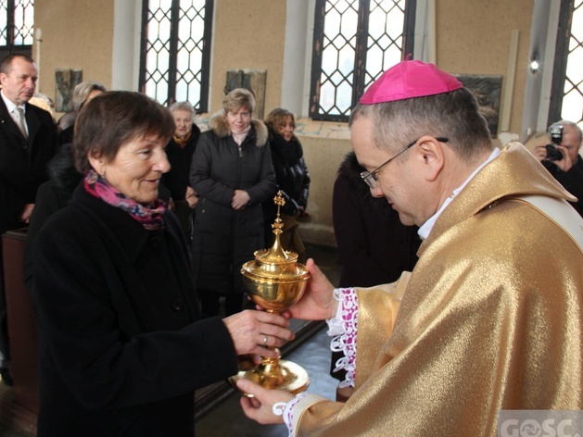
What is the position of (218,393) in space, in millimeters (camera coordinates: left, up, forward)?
(455, -1091, 3608)

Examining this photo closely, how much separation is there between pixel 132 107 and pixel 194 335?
0.67 m

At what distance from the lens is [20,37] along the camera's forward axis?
11.0 m

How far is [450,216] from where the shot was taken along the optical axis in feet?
4.34

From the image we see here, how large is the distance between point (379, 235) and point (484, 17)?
4.44 metres

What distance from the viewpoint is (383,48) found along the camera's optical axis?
7735mm

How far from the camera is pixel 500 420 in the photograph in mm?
1117

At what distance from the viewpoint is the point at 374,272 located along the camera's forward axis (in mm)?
3344

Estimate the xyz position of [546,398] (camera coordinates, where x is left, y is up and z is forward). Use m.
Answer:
(-0.49, -0.35, 1.14)

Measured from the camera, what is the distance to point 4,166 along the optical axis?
144 inches

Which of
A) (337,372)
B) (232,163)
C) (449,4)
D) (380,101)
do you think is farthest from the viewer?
(449,4)

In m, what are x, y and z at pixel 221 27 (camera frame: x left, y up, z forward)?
(1.02, 2.76, 8.41)

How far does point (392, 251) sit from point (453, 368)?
221cm

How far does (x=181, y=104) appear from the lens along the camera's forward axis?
16.5ft

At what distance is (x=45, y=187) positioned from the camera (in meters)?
2.37

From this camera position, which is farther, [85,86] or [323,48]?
[323,48]

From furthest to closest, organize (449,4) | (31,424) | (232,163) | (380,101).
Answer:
(449,4) > (232,163) > (31,424) > (380,101)

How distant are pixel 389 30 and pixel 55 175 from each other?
627cm

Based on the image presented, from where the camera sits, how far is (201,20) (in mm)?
8916

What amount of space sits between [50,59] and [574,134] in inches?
344

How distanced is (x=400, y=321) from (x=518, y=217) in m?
0.33

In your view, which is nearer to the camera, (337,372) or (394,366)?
(394,366)
